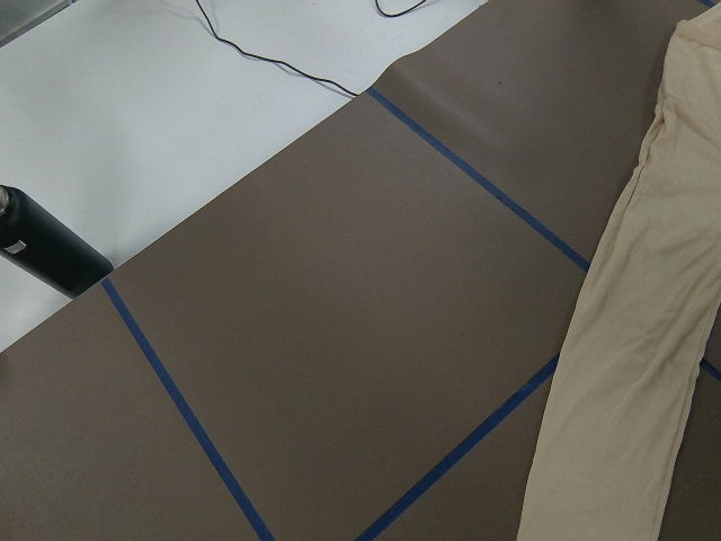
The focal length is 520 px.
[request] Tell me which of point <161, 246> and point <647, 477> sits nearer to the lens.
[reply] Point <647, 477>
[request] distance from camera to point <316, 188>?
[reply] 621 millimeters
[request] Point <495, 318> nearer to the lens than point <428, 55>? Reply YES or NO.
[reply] YES
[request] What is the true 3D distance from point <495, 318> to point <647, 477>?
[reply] 186 millimeters
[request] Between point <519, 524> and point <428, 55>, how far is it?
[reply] 558 millimeters
